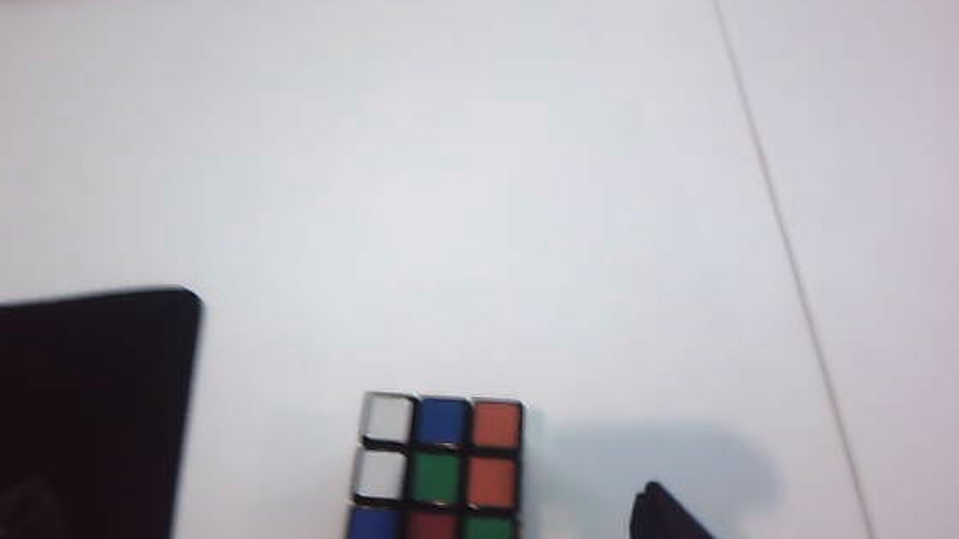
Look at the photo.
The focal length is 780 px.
Q: How far ahead of the fingertips, along the gripper's axis, is the cube seen at x=435, y=485, in cm? Number only.
A: 11.4
Q: Does the end effector need a leftward or rightward shift to align with the cube seen at x=435, y=485?
A: right
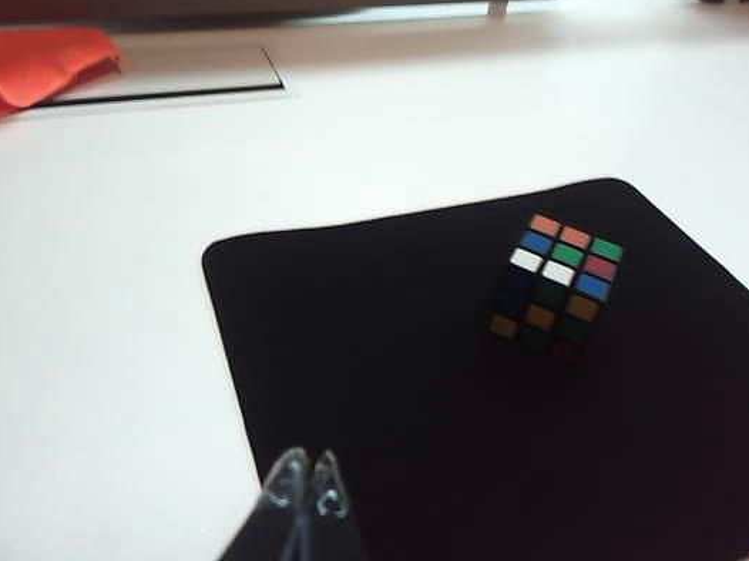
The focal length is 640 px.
Q: How far ahead of the fingertips, along the gripper's axis, is the cube seen at x=561, y=269, in cm? Number only.
A: 25.1
Q: Does the end effector need a leftward or rightward shift to align with the cube seen at x=561, y=269?
A: right
